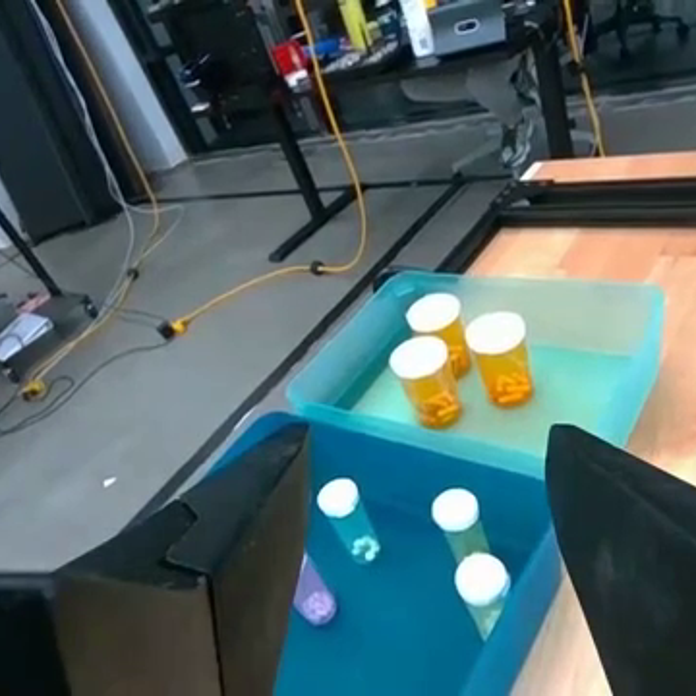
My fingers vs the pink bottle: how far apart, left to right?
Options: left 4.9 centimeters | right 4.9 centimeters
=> left 4.9 centimeters
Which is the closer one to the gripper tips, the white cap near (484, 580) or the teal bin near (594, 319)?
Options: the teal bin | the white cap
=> the white cap
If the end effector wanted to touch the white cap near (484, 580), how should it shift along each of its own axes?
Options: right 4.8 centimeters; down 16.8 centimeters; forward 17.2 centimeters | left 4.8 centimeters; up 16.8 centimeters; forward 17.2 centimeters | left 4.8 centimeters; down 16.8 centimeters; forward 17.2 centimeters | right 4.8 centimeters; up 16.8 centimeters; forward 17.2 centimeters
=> right 4.8 centimeters; down 16.8 centimeters; forward 17.2 centimeters
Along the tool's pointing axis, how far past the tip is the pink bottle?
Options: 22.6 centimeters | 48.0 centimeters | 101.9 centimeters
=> 22.6 centimeters
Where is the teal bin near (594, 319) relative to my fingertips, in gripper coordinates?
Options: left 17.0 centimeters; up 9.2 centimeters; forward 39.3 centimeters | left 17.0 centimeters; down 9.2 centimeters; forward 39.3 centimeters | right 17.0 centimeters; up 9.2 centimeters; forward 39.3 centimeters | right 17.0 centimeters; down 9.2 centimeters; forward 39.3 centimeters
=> right 17.0 centimeters; down 9.2 centimeters; forward 39.3 centimeters
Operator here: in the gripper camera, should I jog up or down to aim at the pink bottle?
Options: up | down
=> down
